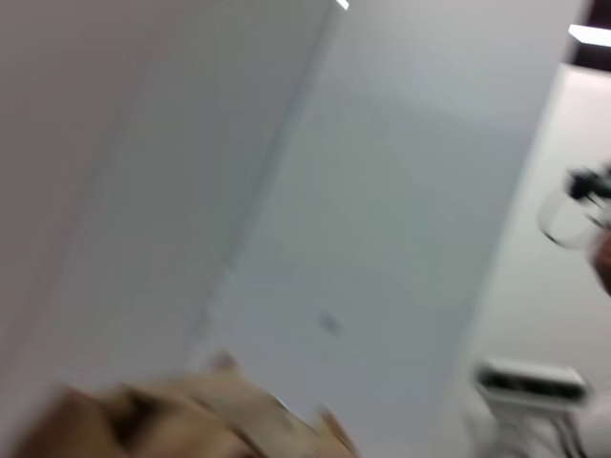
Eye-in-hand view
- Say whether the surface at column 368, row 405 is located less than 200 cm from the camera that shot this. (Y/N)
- Y
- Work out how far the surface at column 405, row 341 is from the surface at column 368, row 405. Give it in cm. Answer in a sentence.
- The vector from the surface at column 405, row 341 to the surface at column 368, row 405 has a length of 10.8 cm.
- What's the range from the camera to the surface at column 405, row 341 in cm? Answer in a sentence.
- The surface at column 405, row 341 sits 85.4 cm from the camera.
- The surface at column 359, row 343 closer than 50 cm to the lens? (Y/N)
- N
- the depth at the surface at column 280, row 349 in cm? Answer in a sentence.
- In camera coordinates, the surface at column 280, row 349 has a depth of 89.1 cm.
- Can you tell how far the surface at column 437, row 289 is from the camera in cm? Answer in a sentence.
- Relative to the camera, the surface at column 437, row 289 sits at a depth of 84.9 cm.
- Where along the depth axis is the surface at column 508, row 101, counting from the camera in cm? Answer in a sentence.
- From where the picture was taken, the surface at column 508, row 101 is about 84.9 cm away.
